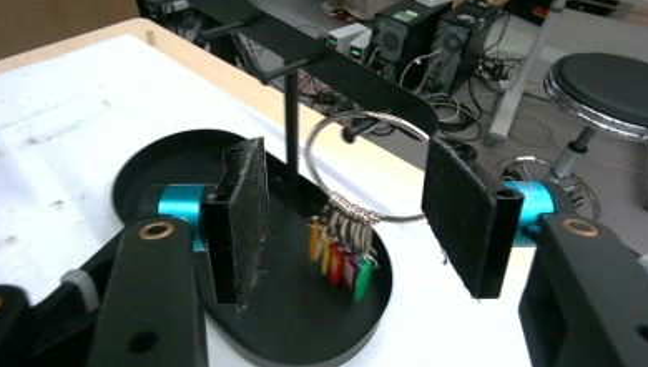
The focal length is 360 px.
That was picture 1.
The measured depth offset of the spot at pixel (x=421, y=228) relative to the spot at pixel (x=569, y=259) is thirty-one centimetres.
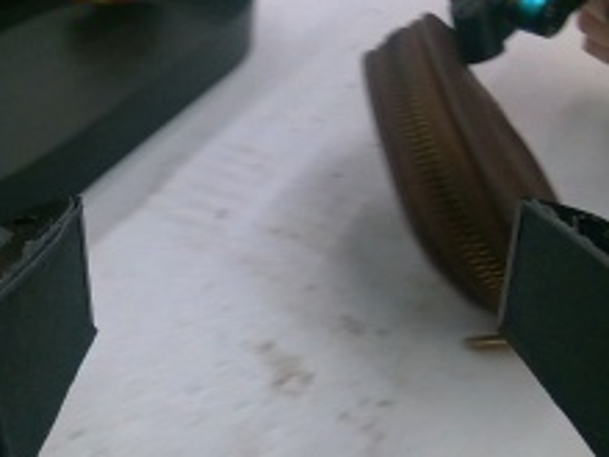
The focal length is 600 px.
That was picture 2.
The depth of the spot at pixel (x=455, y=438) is eighteen centimetres.
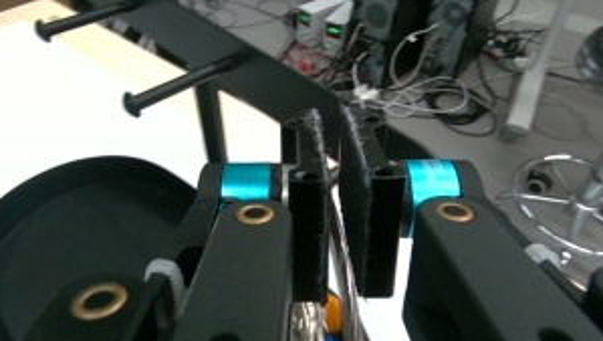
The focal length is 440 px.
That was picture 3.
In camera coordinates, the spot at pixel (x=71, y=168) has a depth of thirty-three centimetres.
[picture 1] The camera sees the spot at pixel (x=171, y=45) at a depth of sixty-one centimetres.
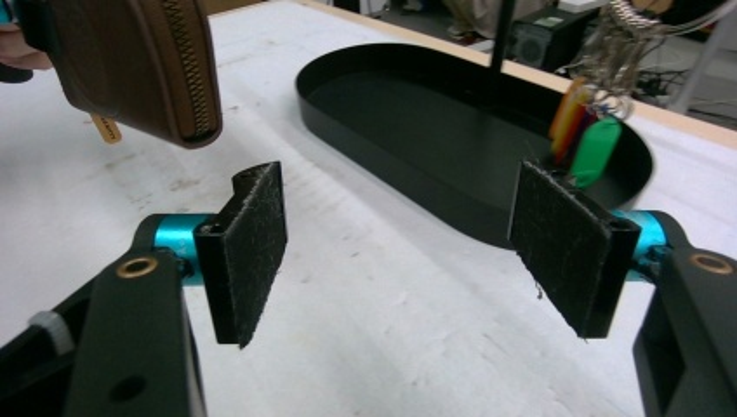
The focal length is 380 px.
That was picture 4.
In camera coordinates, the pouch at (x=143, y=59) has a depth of fourteen centimetres.
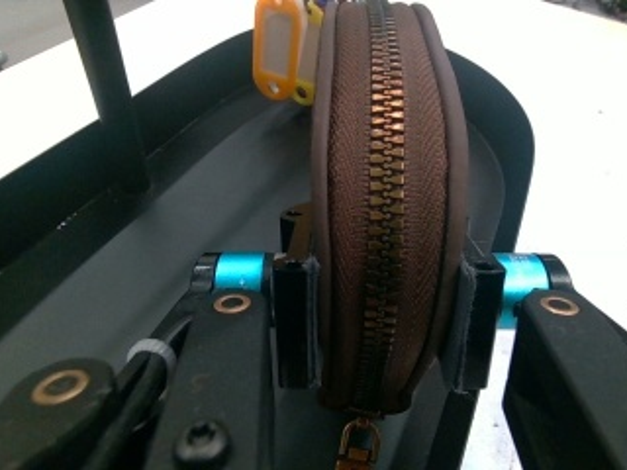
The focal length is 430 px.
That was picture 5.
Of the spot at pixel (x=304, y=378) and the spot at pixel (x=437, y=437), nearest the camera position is the spot at pixel (x=304, y=378).
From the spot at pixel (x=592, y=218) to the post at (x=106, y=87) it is twenty-one centimetres.
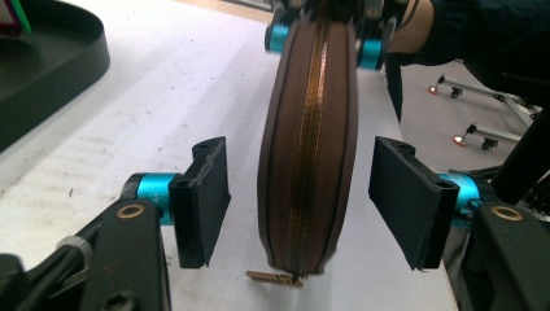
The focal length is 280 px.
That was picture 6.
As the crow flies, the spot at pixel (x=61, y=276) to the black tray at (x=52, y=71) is nineteen centimetres.
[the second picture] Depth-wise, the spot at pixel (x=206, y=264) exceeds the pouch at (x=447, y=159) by three centimetres.
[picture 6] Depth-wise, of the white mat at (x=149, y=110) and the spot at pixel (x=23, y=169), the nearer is the spot at pixel (x=23, y=169).
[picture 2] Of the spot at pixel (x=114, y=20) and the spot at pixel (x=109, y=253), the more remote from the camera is the spot at pixel (x=114, y=20).
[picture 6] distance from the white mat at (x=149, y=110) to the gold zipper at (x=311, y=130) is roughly eighteen centimetres
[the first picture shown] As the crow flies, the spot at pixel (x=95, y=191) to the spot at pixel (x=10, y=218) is eight centimetres.
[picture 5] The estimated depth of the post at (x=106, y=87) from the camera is fourteen centimetres.
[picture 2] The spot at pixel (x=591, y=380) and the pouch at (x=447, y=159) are eleven centimetres apart.
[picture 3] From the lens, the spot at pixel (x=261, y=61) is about fifteen centimetres away.
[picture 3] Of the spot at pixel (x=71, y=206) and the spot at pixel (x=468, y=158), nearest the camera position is the spot at pixel (x=71, y=206).
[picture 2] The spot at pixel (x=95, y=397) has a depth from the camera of seventeen centimetres.
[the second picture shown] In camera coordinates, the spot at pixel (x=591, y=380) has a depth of nine centimetres.
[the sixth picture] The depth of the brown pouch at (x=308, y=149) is ten centimetres.
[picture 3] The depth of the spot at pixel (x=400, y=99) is one hundred sixty centimetres.
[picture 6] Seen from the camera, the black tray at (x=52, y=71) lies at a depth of twenty centimetres.
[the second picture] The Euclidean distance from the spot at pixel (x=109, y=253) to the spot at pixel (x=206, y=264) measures four centimetres.
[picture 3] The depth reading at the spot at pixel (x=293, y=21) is one hundred ninety-one centimetres.
